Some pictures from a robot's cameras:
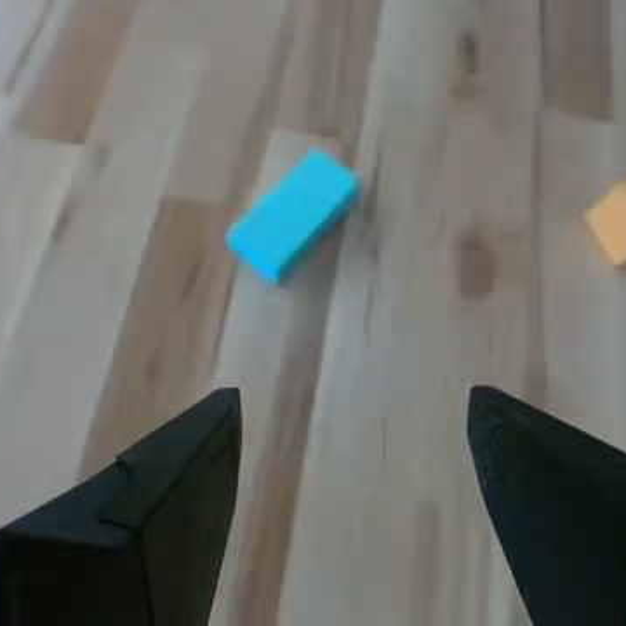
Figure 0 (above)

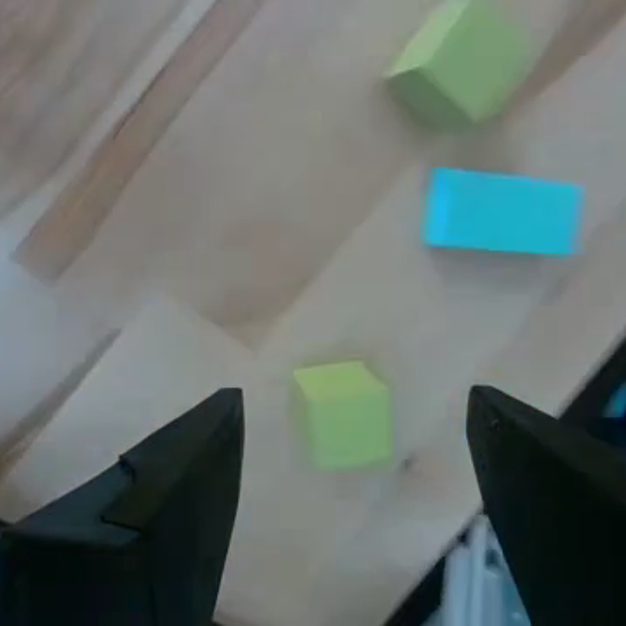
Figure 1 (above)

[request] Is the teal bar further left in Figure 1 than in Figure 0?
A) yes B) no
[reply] B) no
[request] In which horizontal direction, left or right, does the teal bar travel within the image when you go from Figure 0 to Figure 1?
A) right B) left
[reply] A) right
